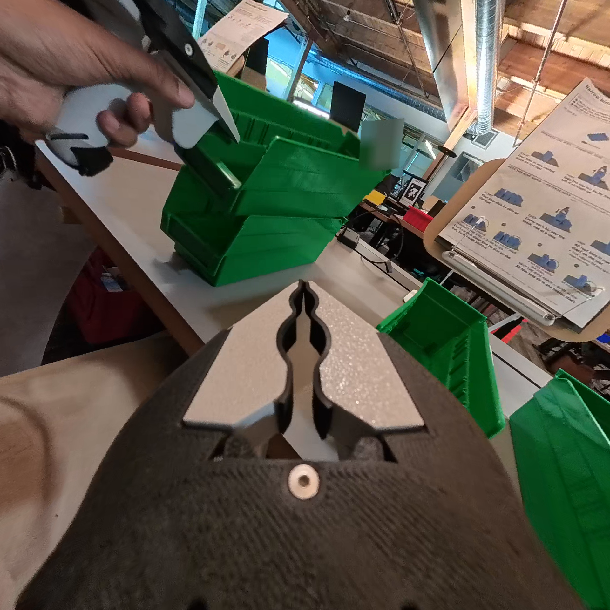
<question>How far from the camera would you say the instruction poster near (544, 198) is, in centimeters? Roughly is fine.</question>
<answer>Depth: 48 centimeters.</answer>
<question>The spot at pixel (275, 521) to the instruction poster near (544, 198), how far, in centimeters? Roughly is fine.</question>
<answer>roughly 67 centimeters</answer>
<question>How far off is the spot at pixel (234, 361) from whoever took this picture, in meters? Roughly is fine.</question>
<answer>That's 0.08 meters.</answer>
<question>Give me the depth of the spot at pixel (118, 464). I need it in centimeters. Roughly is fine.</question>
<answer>I'd estimate 6 centimeters.</answer>
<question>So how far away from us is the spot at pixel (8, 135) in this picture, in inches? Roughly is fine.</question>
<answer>16 inches or so.</answer>
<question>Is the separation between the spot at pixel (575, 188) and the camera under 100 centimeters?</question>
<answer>yes</answer>
